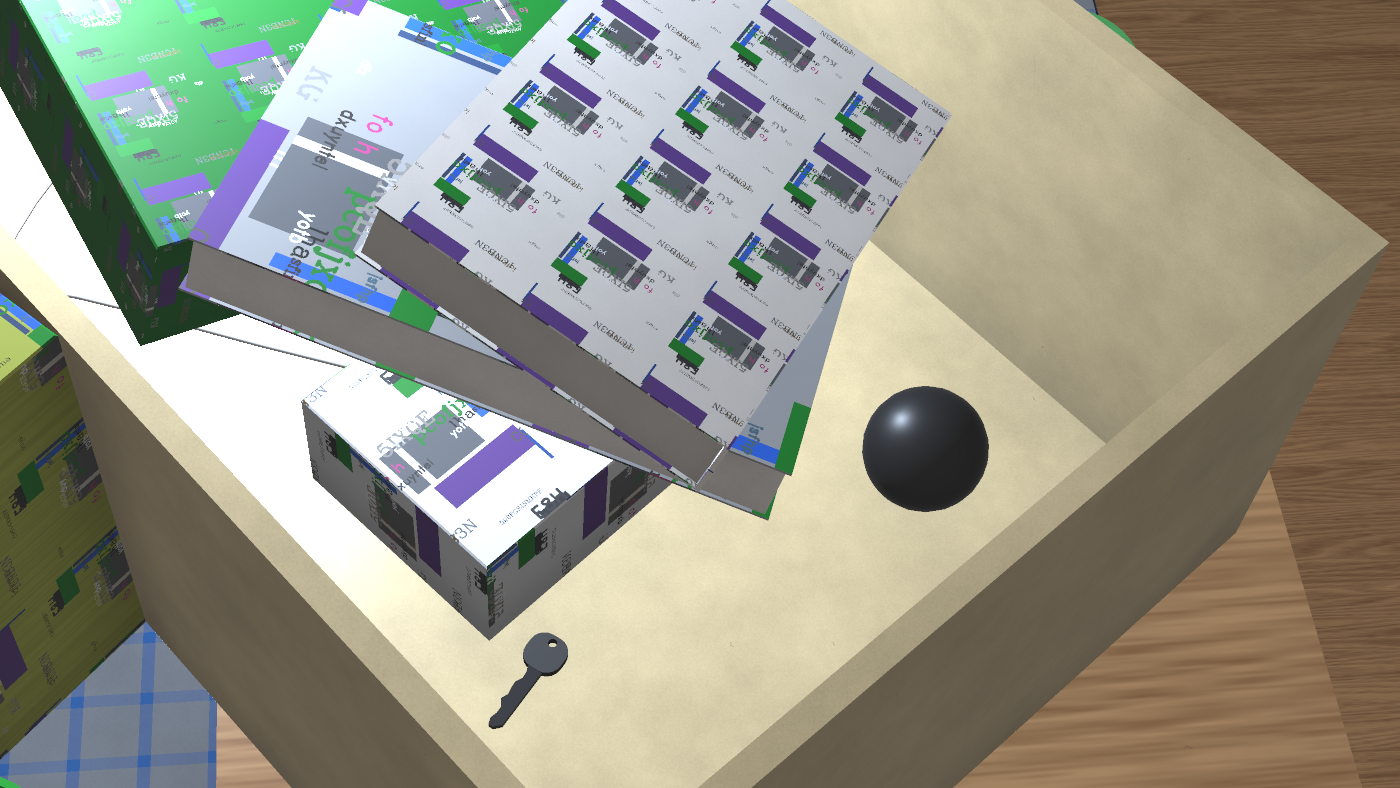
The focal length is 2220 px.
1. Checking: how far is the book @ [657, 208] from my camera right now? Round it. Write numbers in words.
Eighty-three centimetres
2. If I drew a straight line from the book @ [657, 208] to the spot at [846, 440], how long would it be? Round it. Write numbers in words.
Twenty-four centimetres
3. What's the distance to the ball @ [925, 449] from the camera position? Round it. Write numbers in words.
Ninety-seven centimetres
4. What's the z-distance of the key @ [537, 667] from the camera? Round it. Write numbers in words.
Ninety-six centimetres
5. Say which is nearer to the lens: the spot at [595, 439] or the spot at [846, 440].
The spot at [595, 439]
